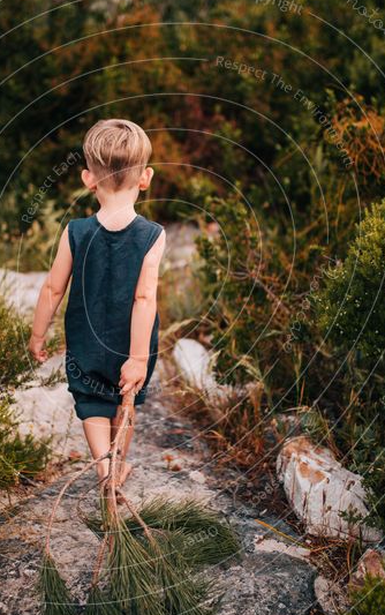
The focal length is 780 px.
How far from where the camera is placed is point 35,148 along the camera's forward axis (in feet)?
19.7

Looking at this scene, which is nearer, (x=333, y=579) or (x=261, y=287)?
(x=333, y=579)

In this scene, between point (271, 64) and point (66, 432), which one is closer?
point (66, 432)

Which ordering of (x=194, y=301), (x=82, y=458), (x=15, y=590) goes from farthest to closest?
(x=194, y=301) → (x=82, y=458) → (x=15, y=590)

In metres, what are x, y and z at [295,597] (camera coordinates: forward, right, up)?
(2.92, 0.38, -1.07)

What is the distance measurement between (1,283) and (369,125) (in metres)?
2.23

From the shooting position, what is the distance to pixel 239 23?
673cm

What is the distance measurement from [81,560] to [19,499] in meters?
0.48

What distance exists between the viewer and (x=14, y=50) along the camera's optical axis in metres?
6.22

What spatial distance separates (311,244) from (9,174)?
9.29 ft

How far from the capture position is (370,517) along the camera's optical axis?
305 centimetres

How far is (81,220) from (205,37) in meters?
4.40

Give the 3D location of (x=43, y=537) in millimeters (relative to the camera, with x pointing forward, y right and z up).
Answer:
(3125, -599, -920)

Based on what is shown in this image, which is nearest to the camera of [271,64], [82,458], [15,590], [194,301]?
[15,590]

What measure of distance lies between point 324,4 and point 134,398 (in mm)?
4743

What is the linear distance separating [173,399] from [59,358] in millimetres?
751

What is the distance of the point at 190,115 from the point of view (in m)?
6.34

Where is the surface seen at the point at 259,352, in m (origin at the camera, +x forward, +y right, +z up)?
(4.04, 0.34, -0.23)

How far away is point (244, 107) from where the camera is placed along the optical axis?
245 inches

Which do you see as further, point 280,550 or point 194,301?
point 194,301

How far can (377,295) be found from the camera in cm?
304

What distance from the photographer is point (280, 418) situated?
12.2 feet

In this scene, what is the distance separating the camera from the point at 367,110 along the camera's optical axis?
512cm
